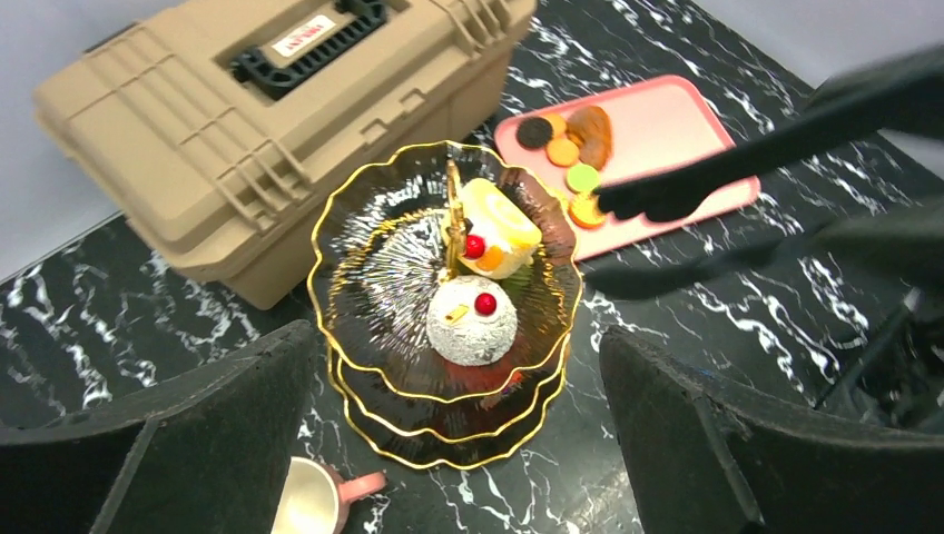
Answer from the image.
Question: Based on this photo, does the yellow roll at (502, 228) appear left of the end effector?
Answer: No.

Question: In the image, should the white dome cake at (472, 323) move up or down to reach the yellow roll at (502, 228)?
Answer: Up.

